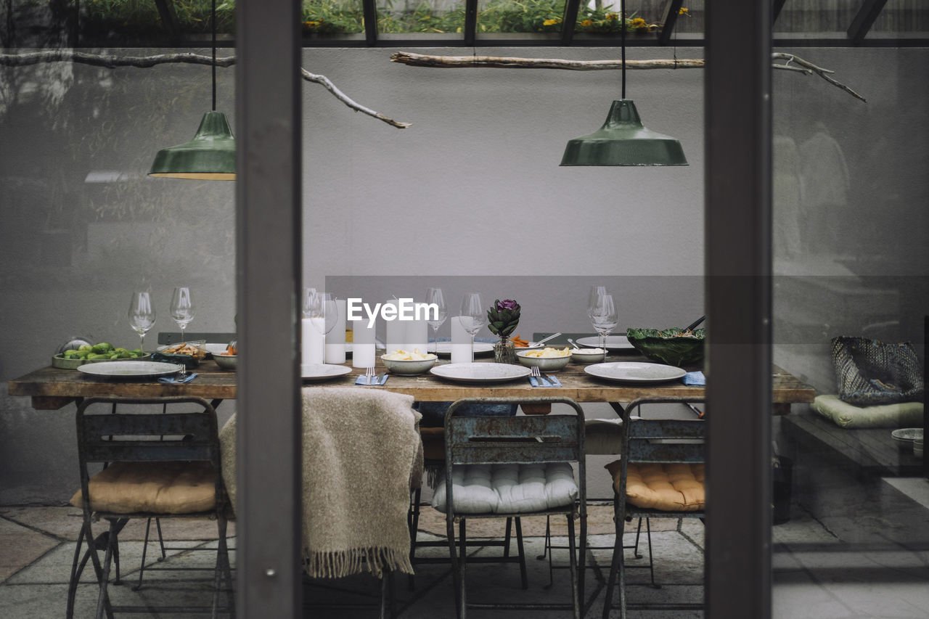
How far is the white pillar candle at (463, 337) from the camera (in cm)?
293.8
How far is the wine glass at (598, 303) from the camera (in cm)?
293.4
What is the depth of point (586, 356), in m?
3.086
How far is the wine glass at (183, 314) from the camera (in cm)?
296.5
